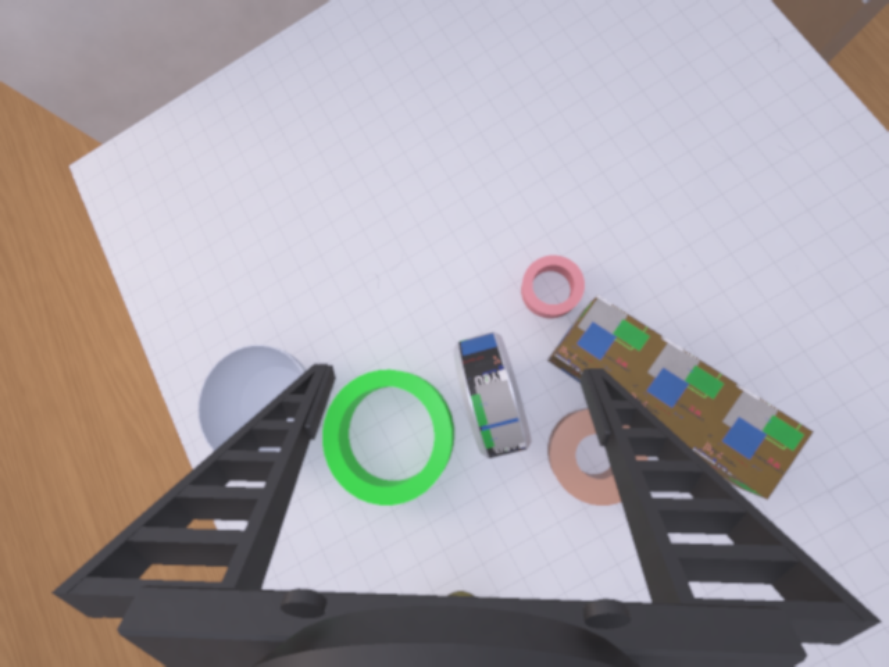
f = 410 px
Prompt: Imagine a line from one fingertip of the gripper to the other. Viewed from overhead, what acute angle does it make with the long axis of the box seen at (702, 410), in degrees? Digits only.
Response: 35

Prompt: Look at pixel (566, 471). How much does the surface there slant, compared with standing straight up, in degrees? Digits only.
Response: 90

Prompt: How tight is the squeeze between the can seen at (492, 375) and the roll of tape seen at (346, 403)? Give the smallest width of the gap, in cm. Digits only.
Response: 2

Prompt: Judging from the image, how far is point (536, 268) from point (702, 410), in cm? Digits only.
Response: 15

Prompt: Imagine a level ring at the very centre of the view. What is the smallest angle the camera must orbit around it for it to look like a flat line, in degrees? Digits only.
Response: 79

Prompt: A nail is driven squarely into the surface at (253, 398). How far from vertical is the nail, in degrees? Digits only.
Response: 0

